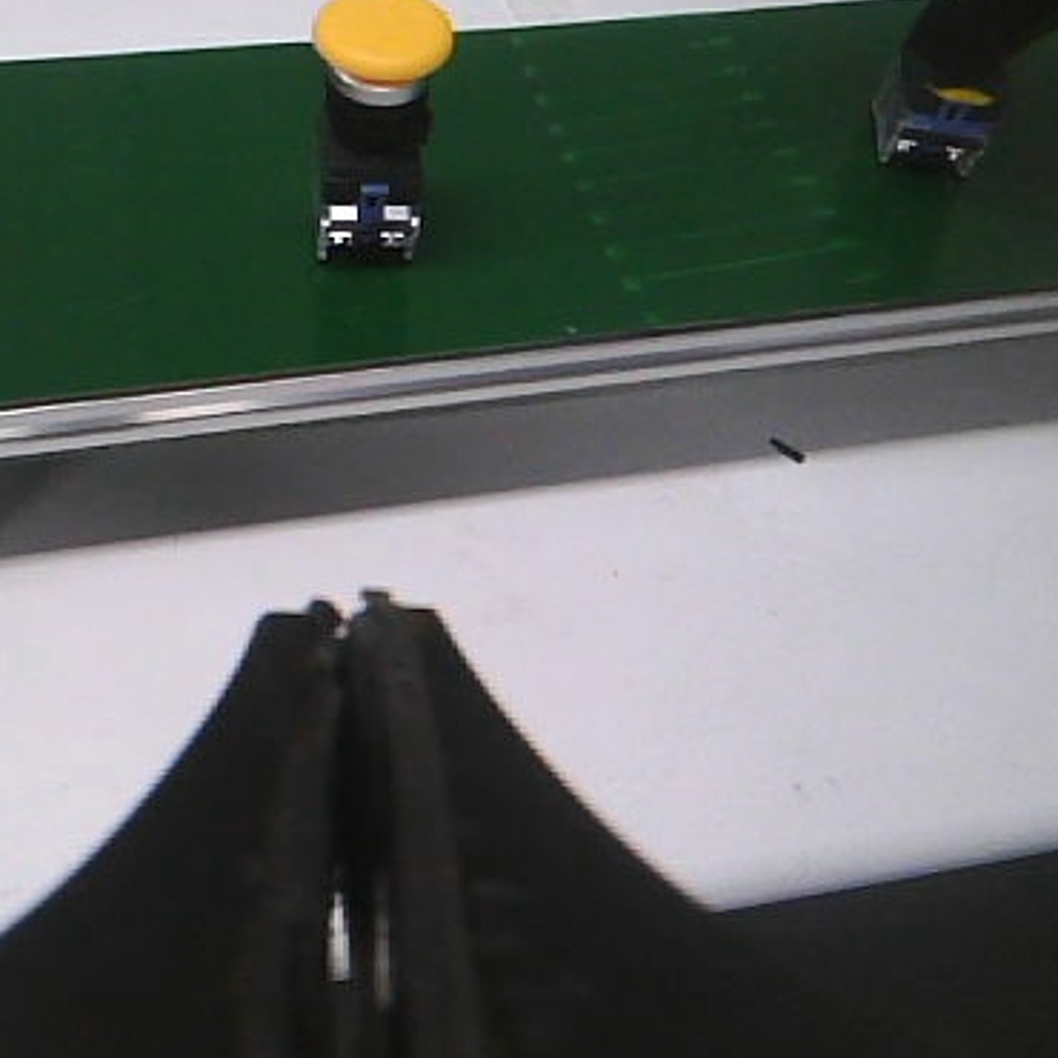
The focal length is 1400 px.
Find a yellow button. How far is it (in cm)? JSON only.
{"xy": [384, 35], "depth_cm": 36.3}
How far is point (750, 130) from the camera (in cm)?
47.0
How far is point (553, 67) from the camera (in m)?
0.486
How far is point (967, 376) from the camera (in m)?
0.502
